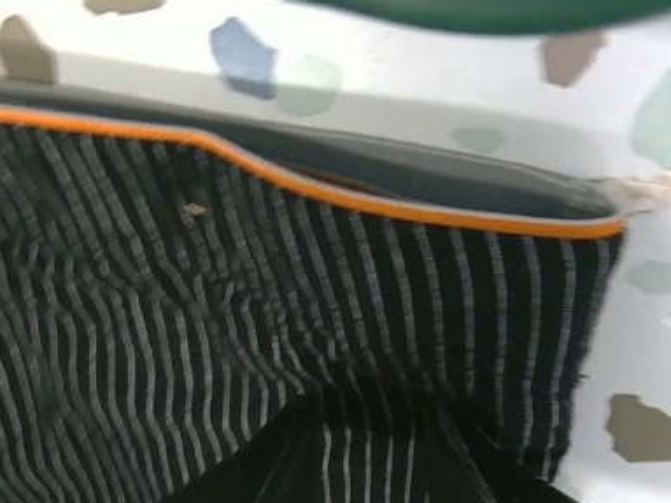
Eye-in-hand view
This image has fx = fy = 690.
Tell the distance of the fingers tips to the fabric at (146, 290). In centimeters, please. 5.6
